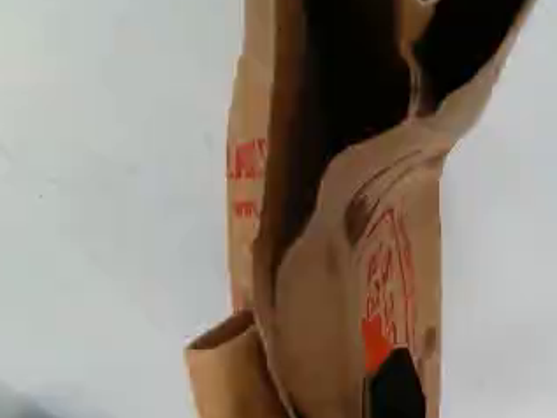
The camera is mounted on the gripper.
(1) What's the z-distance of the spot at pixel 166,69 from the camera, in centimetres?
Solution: 43.9 centimeters.
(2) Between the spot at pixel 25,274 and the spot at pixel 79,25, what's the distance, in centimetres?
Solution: 26.8 centimeters.
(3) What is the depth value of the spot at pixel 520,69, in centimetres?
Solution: 38.5 centimeters.
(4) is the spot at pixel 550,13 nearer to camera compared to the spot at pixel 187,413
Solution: Yep.
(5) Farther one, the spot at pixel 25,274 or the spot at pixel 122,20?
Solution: The spot at pixel 25,274.
